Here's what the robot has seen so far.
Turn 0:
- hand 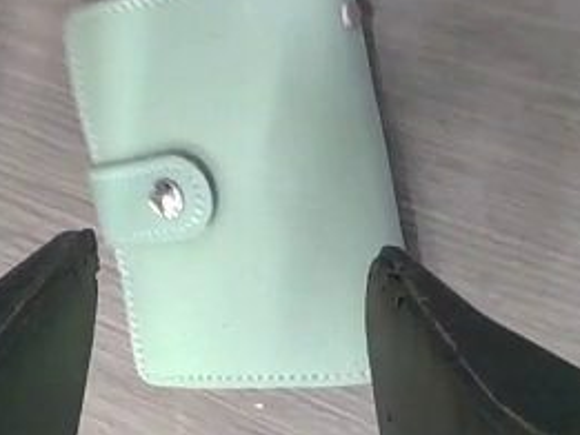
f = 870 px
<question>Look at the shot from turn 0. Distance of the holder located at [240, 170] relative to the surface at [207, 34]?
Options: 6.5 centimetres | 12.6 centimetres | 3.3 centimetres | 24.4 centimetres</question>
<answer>3.3 centimetres</answer>
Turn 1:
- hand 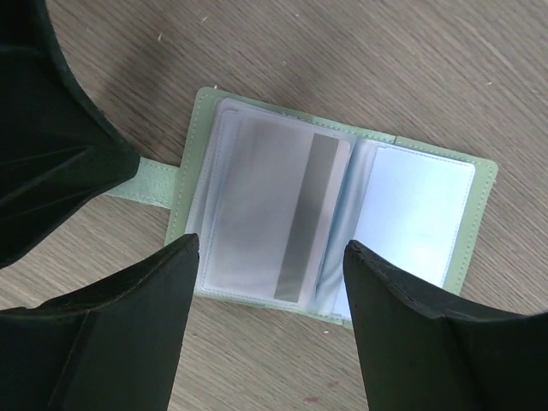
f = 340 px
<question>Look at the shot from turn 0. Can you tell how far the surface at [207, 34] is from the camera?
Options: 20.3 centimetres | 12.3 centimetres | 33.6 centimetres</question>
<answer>20.3 centimetres</answer>
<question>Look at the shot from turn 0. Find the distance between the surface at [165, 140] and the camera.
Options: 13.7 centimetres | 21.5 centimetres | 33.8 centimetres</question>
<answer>21.5 centimetres</answer>
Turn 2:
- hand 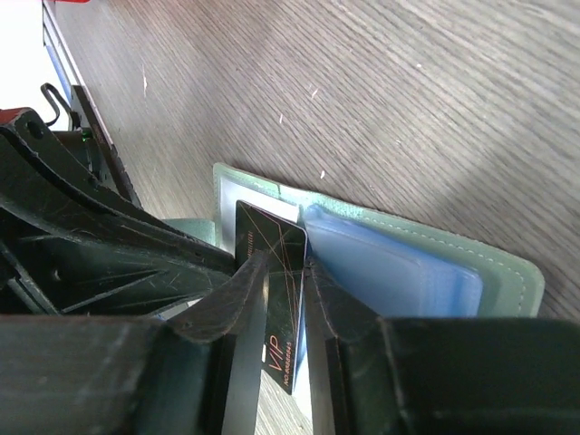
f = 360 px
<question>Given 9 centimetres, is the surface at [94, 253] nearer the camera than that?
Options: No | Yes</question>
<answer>No</answer>
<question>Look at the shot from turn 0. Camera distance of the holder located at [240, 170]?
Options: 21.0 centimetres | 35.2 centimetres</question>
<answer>21.0 centimetres</answer>
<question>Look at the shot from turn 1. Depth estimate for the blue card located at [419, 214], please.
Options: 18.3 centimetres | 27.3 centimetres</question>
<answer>18.3 centimetres</answer>
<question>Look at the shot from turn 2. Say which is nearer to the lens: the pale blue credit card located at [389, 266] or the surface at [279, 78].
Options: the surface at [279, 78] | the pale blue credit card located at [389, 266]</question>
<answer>the pale blue credit card located at [389, 266]</answer>
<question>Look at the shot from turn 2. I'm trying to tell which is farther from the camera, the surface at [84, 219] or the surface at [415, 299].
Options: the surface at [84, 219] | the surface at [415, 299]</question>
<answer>the surface at [84, 219]</answer>
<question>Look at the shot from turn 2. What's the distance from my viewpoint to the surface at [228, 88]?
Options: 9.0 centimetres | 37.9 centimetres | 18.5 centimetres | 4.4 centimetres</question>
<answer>18.5 centimetres</answer>
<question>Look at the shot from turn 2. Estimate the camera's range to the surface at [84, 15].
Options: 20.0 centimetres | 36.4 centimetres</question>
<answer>36.4 centimetres</answer>
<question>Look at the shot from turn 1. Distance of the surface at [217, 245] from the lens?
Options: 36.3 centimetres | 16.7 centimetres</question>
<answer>16.7 centimetres</answer>
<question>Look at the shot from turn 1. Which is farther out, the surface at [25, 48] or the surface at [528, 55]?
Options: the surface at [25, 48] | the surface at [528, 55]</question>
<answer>the surface at [528, 55]</answer>
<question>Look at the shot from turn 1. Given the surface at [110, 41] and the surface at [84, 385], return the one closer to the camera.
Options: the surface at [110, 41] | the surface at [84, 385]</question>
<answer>the surface at [84, 385]</answer>
